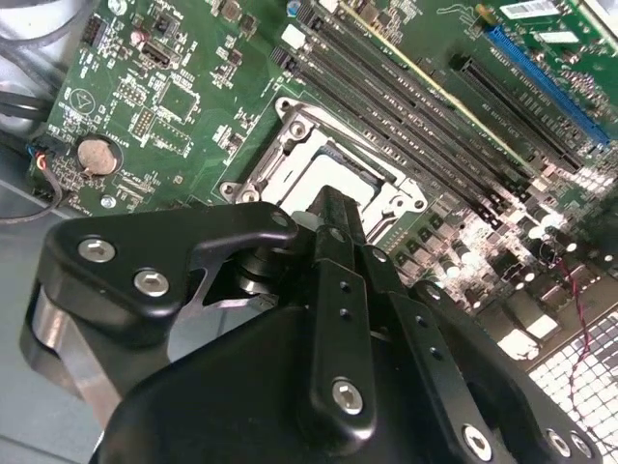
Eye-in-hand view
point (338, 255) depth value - 11 cm
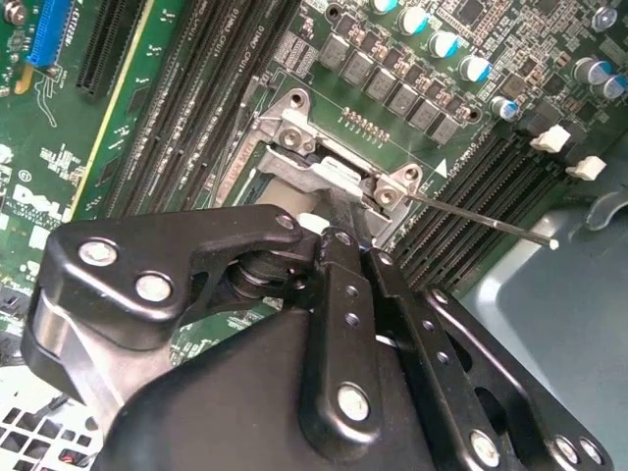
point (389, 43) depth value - 14 cm
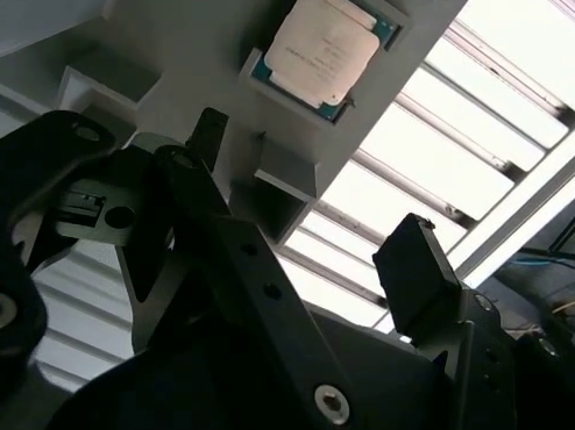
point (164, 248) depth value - 10 cm
